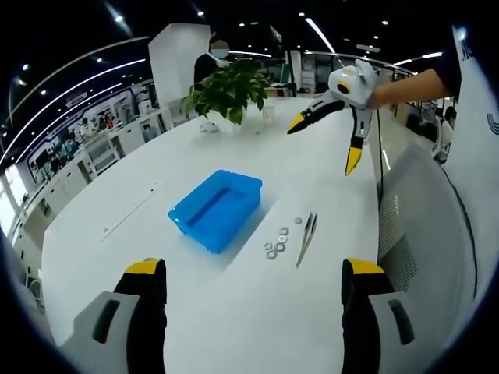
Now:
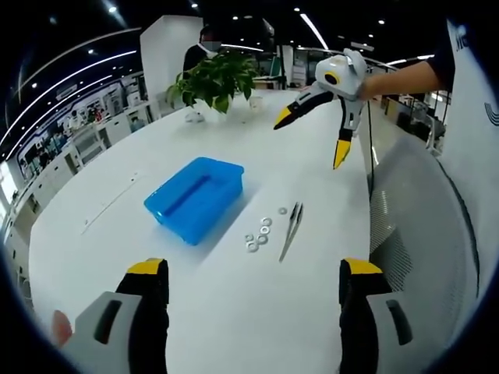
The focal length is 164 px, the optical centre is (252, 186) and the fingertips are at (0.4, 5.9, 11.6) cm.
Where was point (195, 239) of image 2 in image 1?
[218, 248]
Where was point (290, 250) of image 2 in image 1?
[305, 257]
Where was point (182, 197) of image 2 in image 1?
[203, 208]
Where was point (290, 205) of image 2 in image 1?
[305, 215]
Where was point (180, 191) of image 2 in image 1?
[202, 202]
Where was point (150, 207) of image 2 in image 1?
[174, 218]
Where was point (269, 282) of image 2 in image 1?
[286, 286]
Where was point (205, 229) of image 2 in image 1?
[227, 238]
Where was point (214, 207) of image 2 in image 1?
[235, 218]
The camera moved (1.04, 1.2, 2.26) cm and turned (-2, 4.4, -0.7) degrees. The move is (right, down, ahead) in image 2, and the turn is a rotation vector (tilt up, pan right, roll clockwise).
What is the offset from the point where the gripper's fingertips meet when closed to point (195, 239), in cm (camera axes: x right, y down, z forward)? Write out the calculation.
In image 1: (218, 248)
Lens distortion: small
Corrected for the turn = (218, 248) rotated by (2, -4.4, 0.7) degrees = (204, 242)
Disparity in x = 204 - 195 = 9 px, too small to triangulate
Depth ≈ 23.3 cm
Right of the camera ≈ -8.8 cm
Down from the camera ≈ 8.1 cm
From the fingertips = (right, down, depth) - fingertips = (-8.8, 8.1, 23.3) - (0.4, 5.9, 11.6) = (-9.2, 2.2, 11.7) cm
Is that point where the fingertips would close? no
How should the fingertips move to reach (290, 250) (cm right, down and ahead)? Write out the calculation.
In image 1: (305, 257)
Lens distortion: small
Corrected for the turn = (305, 257) rotated by (2, -4.4, 0.7) degrees = (290, 249)
Disparity in y = 249 - 250 = -1 px, too small to triangulate
Depth ≈ 22.8 cm
Right of the camera ≈ 5.7 cm
Down from the camera ≈ 9.5 cm
From the fingertips = (right, down, depth) - fingertips = (5.7, 9.5, 22.8) - (0.4, 5.9, 11.6) = (5.3, 3.6, 11.2) cm
Is that point where the fingertips would close? no
